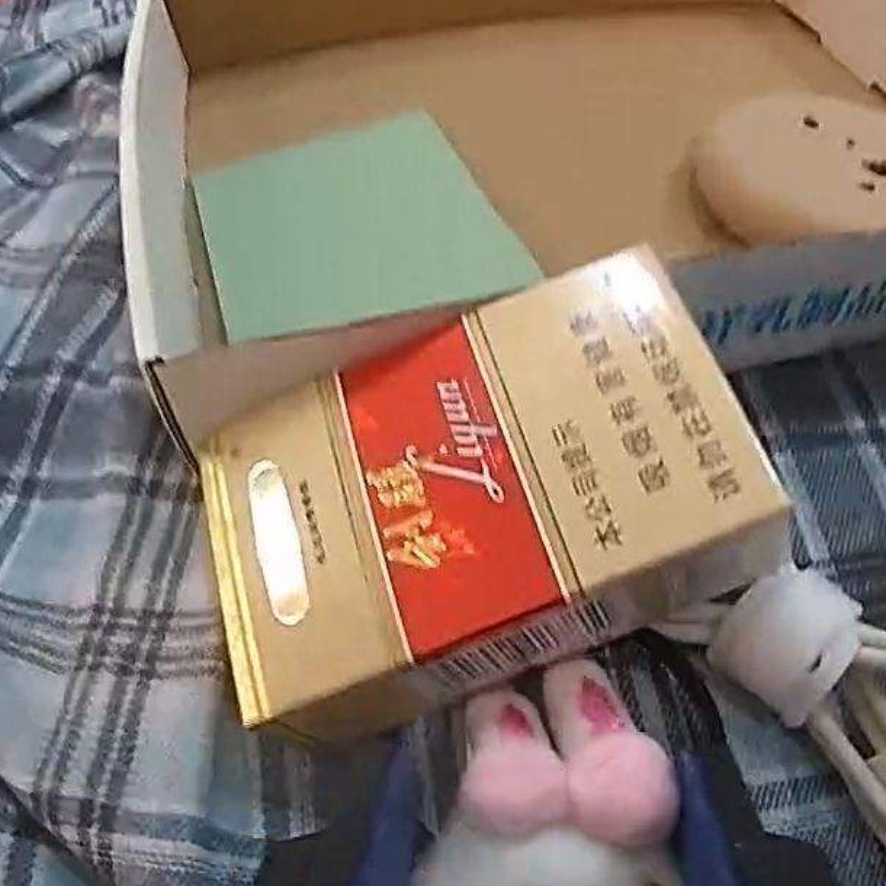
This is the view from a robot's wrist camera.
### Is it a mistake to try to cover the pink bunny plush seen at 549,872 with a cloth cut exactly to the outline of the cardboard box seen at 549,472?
no

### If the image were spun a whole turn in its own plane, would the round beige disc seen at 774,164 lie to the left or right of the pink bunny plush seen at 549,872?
right

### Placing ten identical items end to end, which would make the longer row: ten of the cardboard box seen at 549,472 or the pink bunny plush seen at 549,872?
the cardboard box

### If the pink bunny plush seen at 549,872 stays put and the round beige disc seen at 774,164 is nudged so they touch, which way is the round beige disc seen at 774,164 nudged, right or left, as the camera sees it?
left

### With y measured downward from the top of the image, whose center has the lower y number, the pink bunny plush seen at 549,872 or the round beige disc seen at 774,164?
the round beige disc

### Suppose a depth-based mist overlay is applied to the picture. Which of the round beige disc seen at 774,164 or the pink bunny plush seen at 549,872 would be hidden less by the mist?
the pink bunny plush

